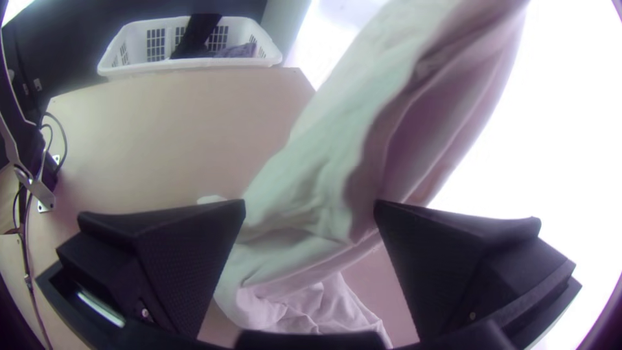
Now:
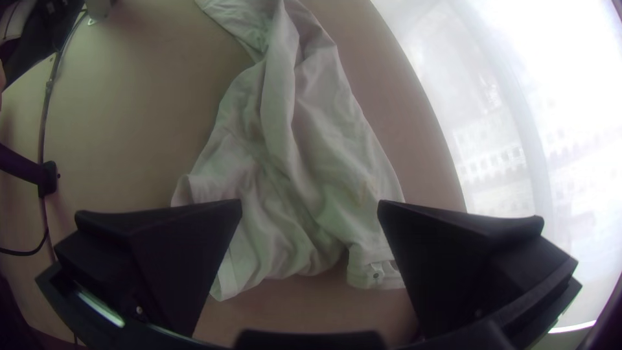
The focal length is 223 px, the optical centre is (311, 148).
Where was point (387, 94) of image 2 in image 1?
[370, 282]
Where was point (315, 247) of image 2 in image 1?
out of view
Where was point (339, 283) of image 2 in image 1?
out of view
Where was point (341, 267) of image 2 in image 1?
out of view
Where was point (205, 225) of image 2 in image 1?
on the gripper
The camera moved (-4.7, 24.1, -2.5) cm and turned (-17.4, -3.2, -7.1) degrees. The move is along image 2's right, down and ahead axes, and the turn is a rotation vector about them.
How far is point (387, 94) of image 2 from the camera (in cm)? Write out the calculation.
In image 1: (370, 282)
Lens distortion: too large to triangulate
Depth ≈ 40.4 cm
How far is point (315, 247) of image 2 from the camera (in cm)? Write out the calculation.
In image 1: out of view, so can't triangulate
Depth ≈ 26.3 cm
